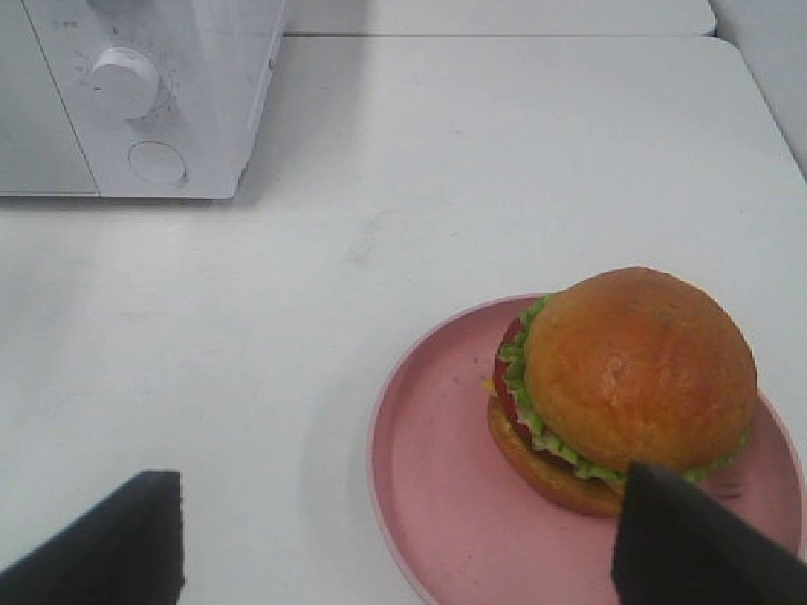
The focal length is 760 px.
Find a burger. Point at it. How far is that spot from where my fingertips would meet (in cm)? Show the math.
Where the fingertips would meet: at (401, 522), depth ≈ 12.0 cm
Burger: at (625, 368), depth ≈ 32.7 cm
Ahead = object depth - fingertip depth = 32.7 - 12.0 = 20.7 cm
Right of the fingertips ≈ 9.6 cm
Down from the fingertips ≈ -1.2 cm
Distance = √(ahead² + right² + down²) = √(20.7² + 9.6² + (-1.2)²) = 22.8 cm
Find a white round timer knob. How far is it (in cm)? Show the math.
Pixel: (123, 78)
Edges: (111, 111), (140, 54)
Span in pixels = √((140 - 111)² + (111 - 54)²) = 64 px
Actual span ≈ 3.8 cm
Depth = focal length · actual span / span in pixels = 760 · 3.8 / 64 = 45.1 cm
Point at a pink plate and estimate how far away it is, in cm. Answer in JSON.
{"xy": [514, 567], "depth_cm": 36.0}
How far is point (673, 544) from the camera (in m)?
0.100
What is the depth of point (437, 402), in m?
0.418
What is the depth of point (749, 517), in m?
0.372
